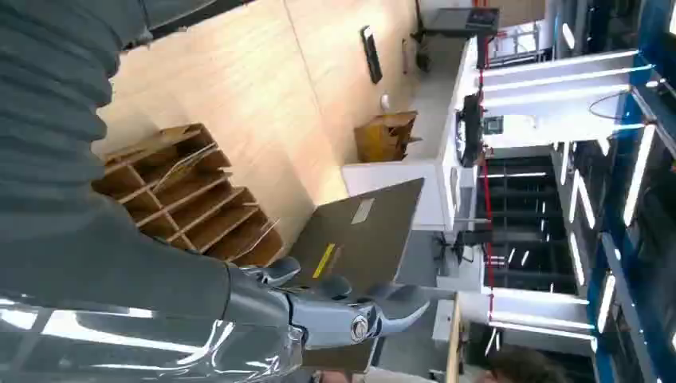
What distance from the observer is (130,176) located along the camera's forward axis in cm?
31.7

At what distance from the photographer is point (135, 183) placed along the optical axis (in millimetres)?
319

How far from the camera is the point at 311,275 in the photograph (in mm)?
552
